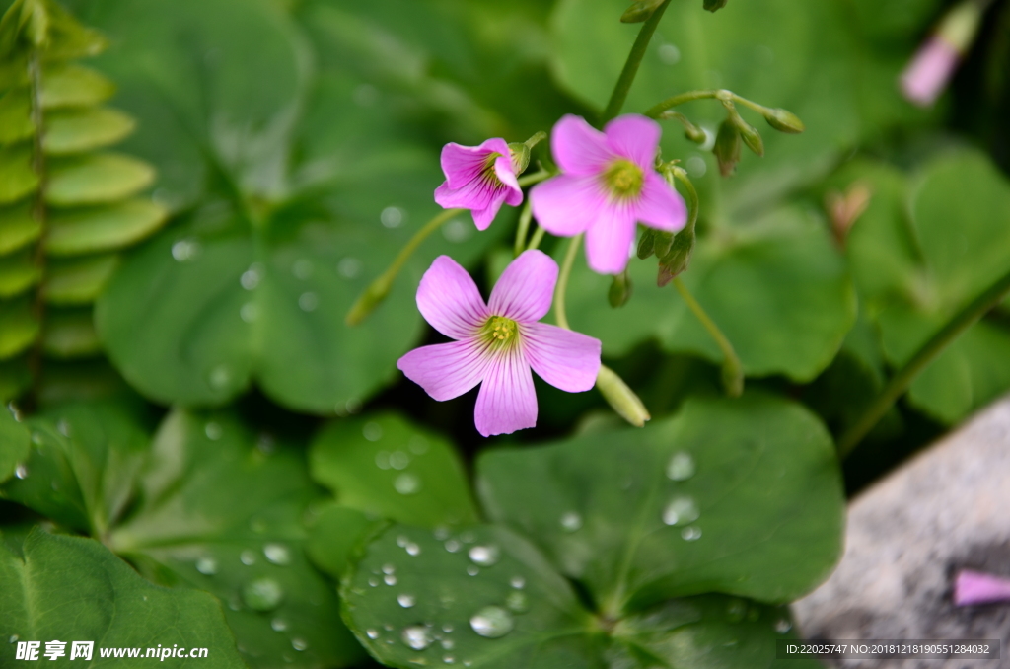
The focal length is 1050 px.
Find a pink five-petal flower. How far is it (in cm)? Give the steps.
Location: (499, 342)
Edge pixels: (418, 302), (590, 387)
Span in the image = sqrt((590 - 418)**2 + (387 - 302)**2) = 192 px
Real span ~ 1.5 cm
Depth = focal length * real span / span in the image = 1050 * 1.5 / 192 = 8.2 cm
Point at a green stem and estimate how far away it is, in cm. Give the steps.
Location: (720, 340)
Edge pixels: (678, 277), (743, 391)
Span in the image = sqrt((743 - 678)**2 + (391 - 277)**2) = 131 px
Real span ~ 1.3 cm
Depth = focal length * real span / span in the image = 1050 * 1.3 / 131 = 10.4 cm
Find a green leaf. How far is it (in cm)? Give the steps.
Location: (681, 505)
Edge pixels: (484, 505), (841, 499)
Span in the image = sqrt((841 - 484)**2 + (505 - 499)**2) = 357 px
Real span ~ 3.7 cm
Depth = focal length * real span / span in the image = 1050 * 3.7 / 357 = 10.9 cm
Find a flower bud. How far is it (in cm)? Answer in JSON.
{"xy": [621, 398], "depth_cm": 9.2}
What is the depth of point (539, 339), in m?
0.085
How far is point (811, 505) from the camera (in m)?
0.106
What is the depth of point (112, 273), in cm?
12.3
